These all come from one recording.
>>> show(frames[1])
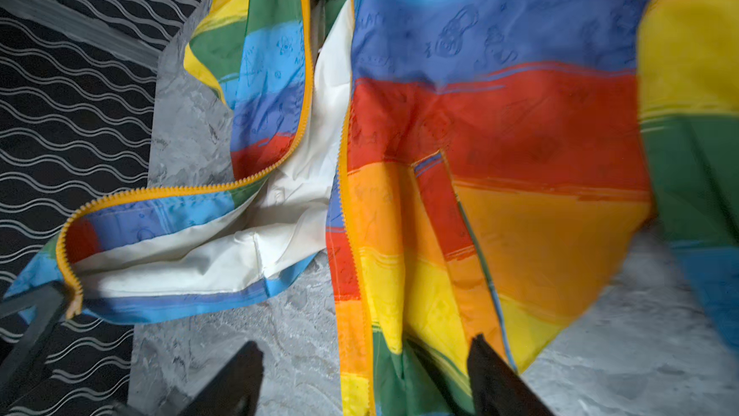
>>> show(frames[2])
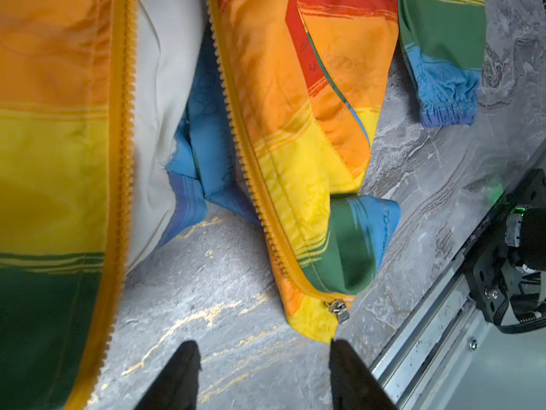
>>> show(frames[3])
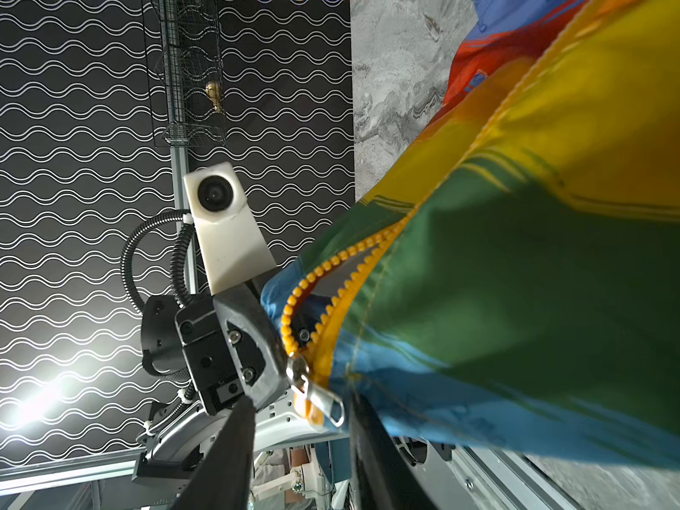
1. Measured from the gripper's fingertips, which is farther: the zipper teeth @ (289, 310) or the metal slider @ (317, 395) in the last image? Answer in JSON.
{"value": "zipper teeth"}
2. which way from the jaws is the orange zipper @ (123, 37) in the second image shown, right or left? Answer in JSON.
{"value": "left"}
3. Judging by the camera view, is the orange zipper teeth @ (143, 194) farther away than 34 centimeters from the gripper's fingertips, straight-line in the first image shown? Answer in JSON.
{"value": false}
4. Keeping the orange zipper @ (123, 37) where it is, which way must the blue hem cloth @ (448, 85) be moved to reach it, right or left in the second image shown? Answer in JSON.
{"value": "left"}
